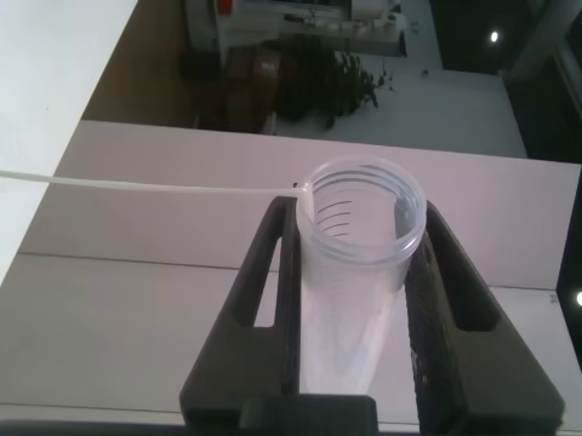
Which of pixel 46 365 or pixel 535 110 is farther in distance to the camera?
pixel 535 110

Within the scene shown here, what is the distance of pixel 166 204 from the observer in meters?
1.18

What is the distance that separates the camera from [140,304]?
3.670 ft

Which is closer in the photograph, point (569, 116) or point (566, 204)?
point (566, 204)

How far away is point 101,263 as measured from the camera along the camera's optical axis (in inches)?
46.80

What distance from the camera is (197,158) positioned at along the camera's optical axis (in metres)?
1.15

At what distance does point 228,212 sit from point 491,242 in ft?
2.68

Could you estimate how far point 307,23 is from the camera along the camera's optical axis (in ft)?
11.25

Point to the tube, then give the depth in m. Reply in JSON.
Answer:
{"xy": [357, 260], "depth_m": 0.104}

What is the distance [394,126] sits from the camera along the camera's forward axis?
407.4 cm

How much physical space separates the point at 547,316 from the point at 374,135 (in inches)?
121.20

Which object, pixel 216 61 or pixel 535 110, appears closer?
pixel 216 61

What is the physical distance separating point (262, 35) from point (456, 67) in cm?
231.1

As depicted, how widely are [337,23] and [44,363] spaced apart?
11.130 ft

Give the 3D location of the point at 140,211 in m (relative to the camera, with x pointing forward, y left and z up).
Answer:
(1.183, 0.440, 0.019)

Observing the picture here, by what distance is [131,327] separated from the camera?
108.1cm

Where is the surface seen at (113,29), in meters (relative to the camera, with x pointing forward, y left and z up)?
(0.468, 0.204, 0.218)

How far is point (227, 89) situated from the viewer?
355.9 centimetres
